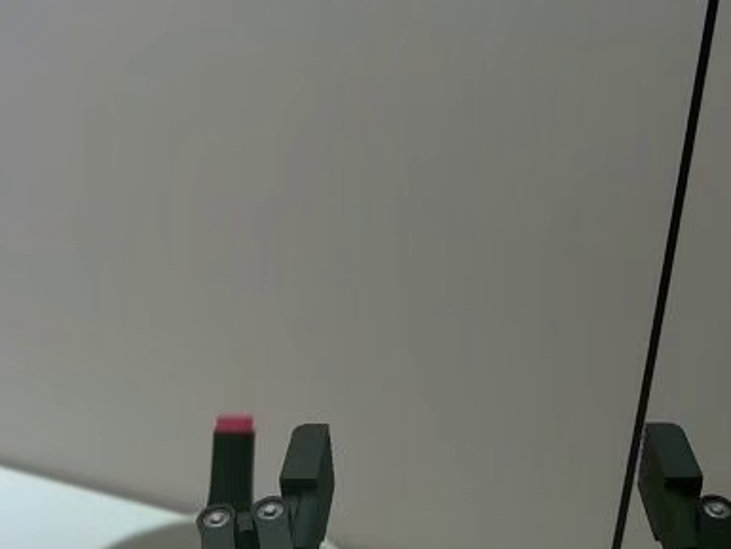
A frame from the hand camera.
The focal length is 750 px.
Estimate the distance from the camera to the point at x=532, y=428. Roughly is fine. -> about 14 inches
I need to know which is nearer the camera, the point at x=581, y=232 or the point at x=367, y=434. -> the point at x=581, y=232
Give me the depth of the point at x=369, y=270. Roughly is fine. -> about 15 inches
